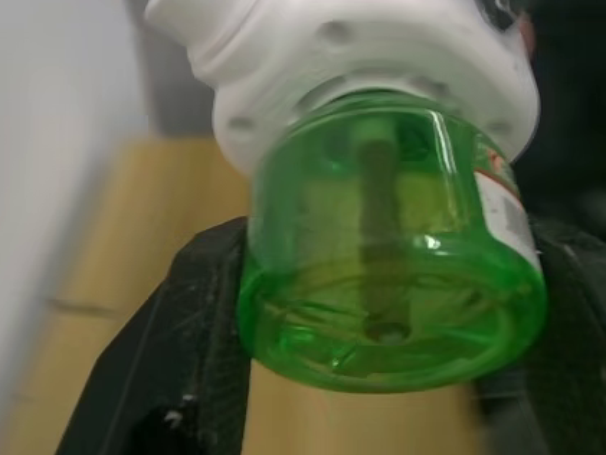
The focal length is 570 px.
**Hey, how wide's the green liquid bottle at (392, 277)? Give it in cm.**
3.8 cm

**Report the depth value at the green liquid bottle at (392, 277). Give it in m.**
0.069 m

